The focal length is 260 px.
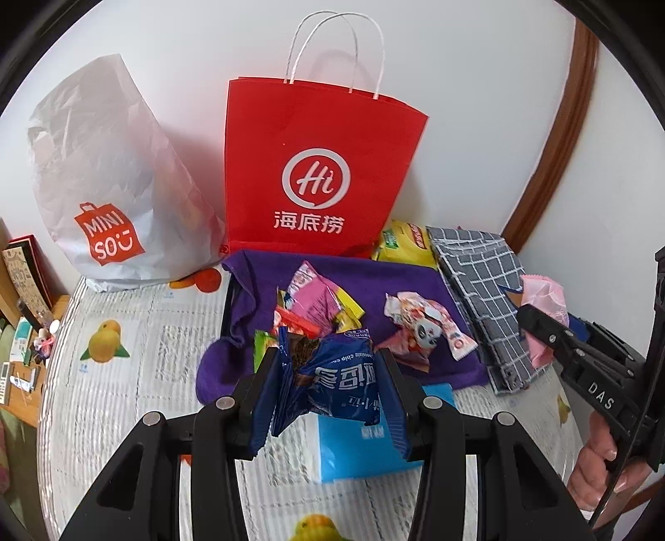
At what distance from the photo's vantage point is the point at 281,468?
0.209 metres

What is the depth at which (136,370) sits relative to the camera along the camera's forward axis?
9.15 inches

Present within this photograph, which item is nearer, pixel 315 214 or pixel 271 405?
pixel 271 405

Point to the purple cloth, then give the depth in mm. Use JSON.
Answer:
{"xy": [398, 274], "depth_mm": 411}

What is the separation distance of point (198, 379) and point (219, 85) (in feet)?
1.283

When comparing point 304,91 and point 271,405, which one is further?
point 304,91

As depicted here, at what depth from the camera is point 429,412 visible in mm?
70

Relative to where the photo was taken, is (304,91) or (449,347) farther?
(449,347)

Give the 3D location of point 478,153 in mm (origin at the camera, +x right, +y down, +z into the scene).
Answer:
(318, -285, 415)

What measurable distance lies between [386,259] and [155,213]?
35.2cm

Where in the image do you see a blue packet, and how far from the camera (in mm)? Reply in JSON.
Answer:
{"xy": [336, 378], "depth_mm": 106}

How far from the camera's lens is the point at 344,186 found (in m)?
0.307

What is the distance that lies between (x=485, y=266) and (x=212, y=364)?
0.521 m

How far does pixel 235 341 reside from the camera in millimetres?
263

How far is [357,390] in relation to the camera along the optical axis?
105mm

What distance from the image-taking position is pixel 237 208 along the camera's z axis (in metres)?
0.307

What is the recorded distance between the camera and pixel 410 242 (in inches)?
17.55

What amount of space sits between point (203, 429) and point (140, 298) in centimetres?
33.4

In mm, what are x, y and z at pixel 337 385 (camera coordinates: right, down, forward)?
(4, 42, 106)
